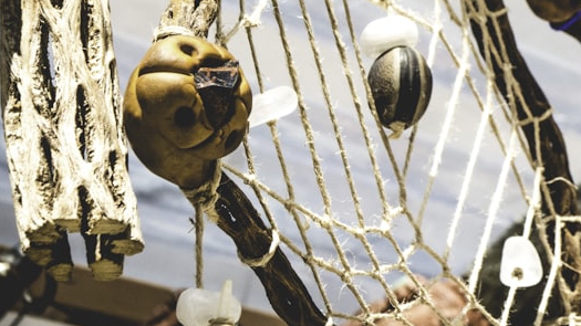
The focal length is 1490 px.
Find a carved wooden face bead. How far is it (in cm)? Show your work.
Location: (186, 108)
Edge pixels: (176, 183), (195, 37)
Apparent size = sqrt((195 - 176)^2 + (183 - 37)^2) = 147 px
True size ≈ 3.7 cm
Depth = focal length * true size / apparent size = 1490 * 3.7 / 147 = 37.5 cm
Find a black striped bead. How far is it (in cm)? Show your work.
Location: (400, 87)
Edge pixels: (396, 135), (402, 46)
Apparent size = sqrt((402 - 396)^2 + (135 - 46)^2) = 89 px
True size ≈ 2.6 cm
Depth = focal length * true size / apparent size = 1490 * 2.6 / 89 = 43.5 cm
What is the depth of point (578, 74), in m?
0.687
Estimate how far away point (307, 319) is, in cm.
40.1
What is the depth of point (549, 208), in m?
0.492
